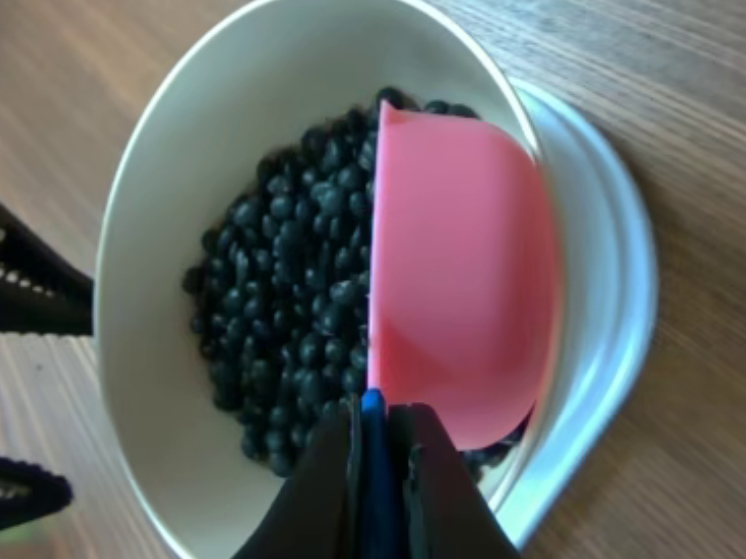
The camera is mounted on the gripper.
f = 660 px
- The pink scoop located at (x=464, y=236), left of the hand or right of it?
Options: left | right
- right
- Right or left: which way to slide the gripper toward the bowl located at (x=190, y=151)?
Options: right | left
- left
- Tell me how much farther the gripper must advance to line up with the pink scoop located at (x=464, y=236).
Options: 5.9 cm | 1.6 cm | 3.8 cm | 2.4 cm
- 3.8 cm
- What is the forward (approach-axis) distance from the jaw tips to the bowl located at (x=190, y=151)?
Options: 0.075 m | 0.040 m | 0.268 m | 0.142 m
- 0.142 m
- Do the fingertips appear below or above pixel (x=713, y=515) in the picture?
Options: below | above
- above
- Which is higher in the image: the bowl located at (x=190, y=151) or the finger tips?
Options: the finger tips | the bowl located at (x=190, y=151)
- the bowl located at (x=190, y=151)
